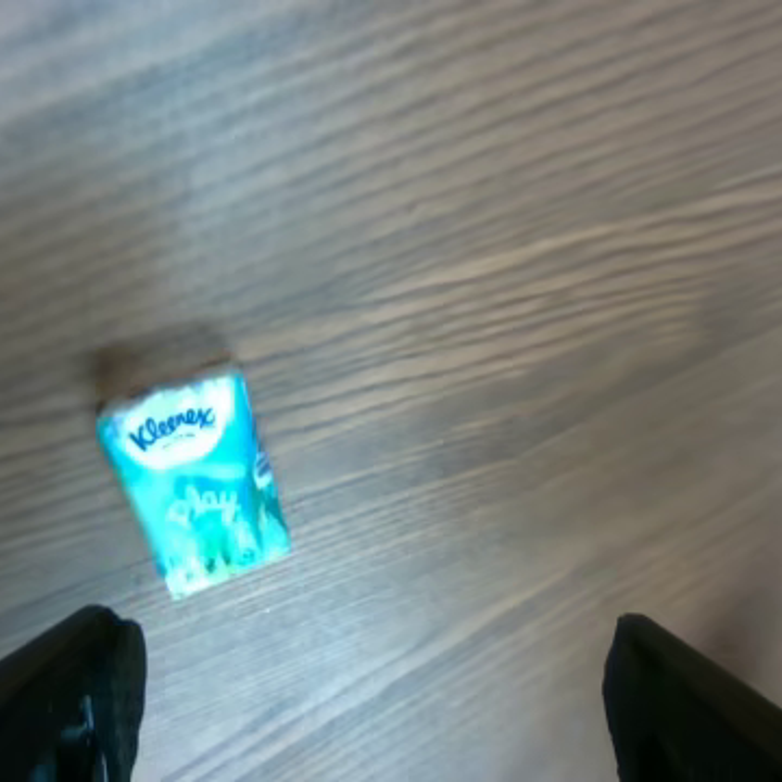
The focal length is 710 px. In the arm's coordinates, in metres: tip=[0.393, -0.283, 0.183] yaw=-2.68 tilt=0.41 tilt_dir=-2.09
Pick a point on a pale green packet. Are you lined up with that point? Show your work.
Pale green packet: at (179, 435)
Where the gripper would land: (213, 384)
Gap right in the picture ≈ -0.013 m
Gap up in the picture ≈ -0.017 m
Picture right, in the arm's axes = (cos(yaw), sin(yaw)) = (cos(-2.68), sin(-2.68)) = (-0.895, -0.445)
Picture up, in the arm's axes = (-sin(yaw), cos(yaw)) = (0.445, -0.895)
Move = gap right · picture right + gap up · picture up = -0.013 · (-0.895, -0.445) + (-0.017) · (0.445, -0.895) = (0.004, 0.021) m
New position = tip + move = (0.393, -0.283) + (0.004, 0.021) = (0.397, -0.262) m
Length of the move = √(0.004² + 0.021²) = 0.021 m
Lined up (within 0.02 m)? 0.021 ≥ 0.02, so no
